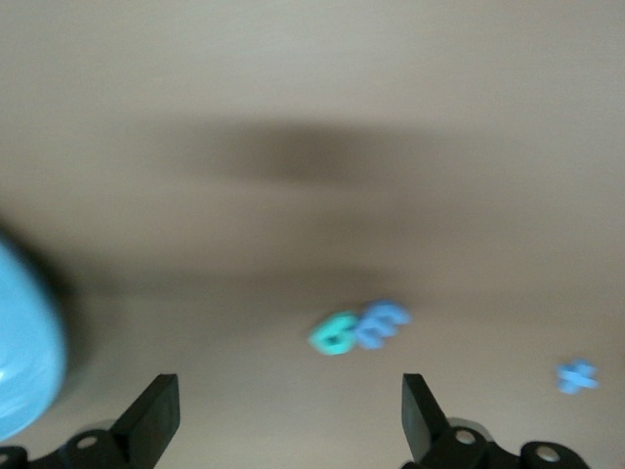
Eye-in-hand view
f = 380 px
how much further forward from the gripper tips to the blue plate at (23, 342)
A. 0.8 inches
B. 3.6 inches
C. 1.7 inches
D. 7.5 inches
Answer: B.
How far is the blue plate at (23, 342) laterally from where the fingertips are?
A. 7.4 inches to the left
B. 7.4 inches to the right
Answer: A.
